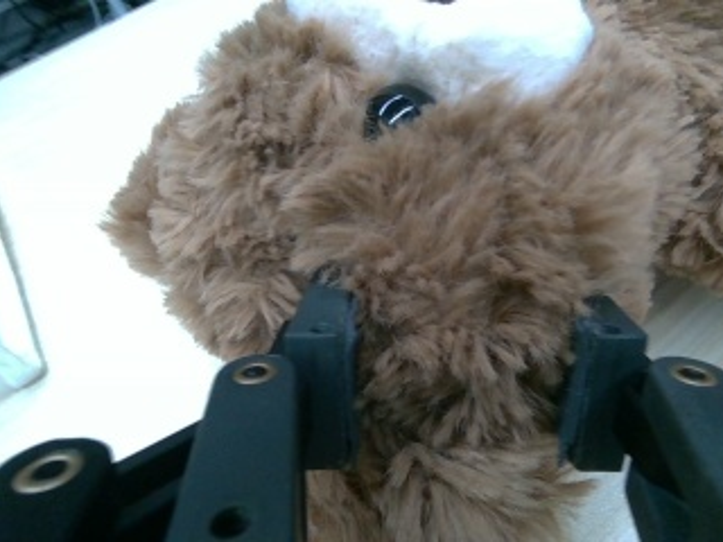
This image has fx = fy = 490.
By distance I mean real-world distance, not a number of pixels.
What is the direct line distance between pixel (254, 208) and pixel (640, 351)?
72 mm
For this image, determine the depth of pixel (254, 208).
96 mm
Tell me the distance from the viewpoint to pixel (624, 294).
89 mm
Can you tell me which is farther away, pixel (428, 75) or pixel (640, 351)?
pixel (428, 75)
